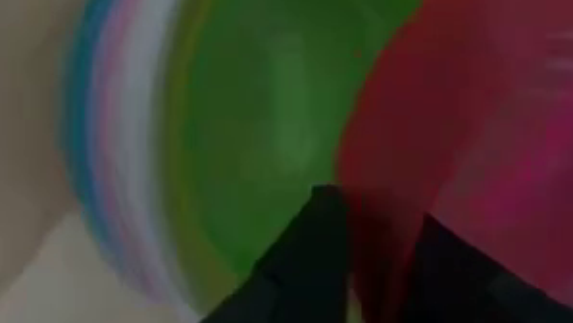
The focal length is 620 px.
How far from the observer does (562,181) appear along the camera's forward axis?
0.425 feet

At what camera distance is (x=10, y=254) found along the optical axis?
0.227 metres

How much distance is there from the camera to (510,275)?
0.072 metres

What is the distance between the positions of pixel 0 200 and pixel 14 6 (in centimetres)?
6.8

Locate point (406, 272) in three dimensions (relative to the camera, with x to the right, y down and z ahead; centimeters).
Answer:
(1.5, 1.4, 8.1)

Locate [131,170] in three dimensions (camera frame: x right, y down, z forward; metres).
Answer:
(-0.032, 0.002, 0.132)

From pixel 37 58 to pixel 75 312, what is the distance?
0.097 meters

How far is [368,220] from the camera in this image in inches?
3.85

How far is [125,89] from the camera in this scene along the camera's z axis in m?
0.130

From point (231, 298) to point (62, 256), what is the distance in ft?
0.617

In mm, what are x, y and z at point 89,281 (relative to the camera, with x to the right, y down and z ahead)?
(-75, 45, 245)

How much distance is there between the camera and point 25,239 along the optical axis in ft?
0.752

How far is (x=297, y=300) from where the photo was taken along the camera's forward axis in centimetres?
6.7

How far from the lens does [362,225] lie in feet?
0.323

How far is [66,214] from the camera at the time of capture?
23.6 centimetres

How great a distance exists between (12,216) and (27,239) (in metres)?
0.010
